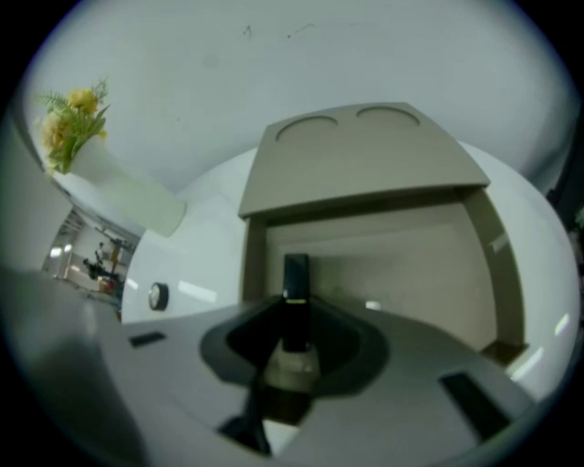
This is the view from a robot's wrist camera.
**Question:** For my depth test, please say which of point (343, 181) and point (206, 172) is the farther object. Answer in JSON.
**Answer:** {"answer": "point (206, 172)"}

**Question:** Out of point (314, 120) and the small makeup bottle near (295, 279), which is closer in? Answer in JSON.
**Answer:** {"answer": "small makeup bottle near (295, 279)"}

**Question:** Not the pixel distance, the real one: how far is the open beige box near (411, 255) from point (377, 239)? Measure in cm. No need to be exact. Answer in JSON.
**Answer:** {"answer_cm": 3}

